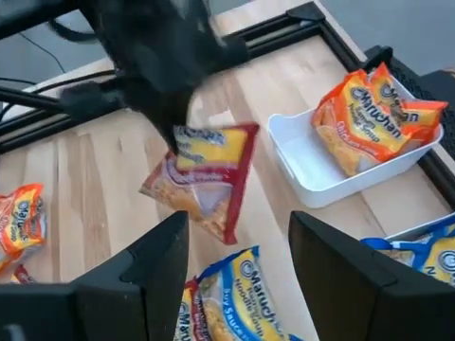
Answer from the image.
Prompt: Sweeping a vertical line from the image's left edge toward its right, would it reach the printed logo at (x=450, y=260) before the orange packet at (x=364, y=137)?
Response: No.

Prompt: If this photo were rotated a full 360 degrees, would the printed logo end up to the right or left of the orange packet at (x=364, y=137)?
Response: Right.

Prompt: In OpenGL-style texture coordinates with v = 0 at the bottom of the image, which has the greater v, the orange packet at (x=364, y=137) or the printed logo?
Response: The orange packet.

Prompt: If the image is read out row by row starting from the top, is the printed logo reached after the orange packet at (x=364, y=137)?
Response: Yes.

